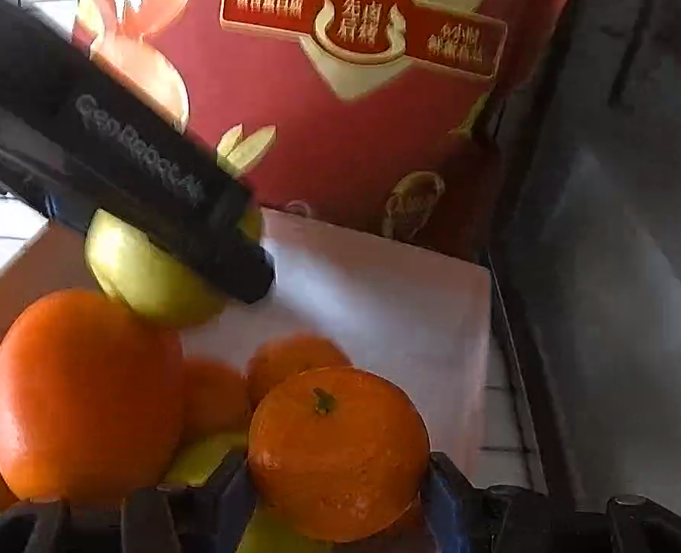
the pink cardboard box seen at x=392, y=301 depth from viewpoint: 27.1 centimetres
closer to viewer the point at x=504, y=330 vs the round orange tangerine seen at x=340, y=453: the round orange tangerine seen at x=340, y=453
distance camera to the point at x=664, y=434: 15.8 centimetres
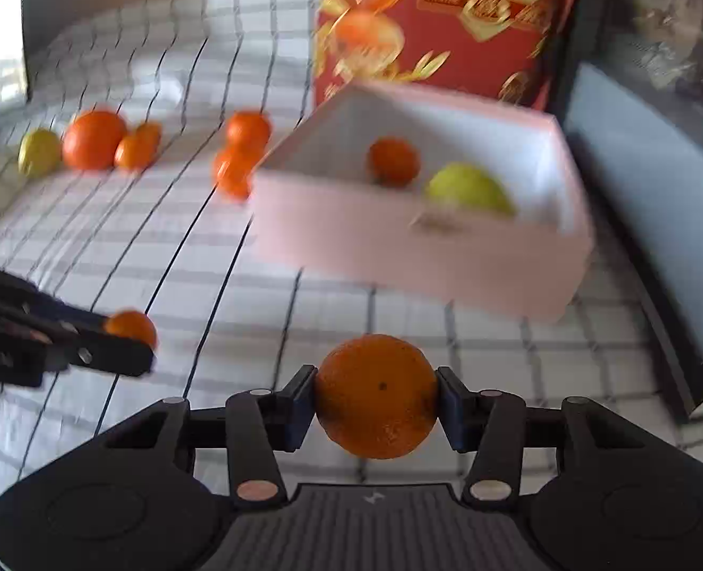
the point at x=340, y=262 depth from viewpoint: 24.5 centimetres
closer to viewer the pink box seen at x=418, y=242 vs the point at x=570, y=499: the point at x=570, y=499
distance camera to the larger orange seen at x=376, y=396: 10.9 centimetres
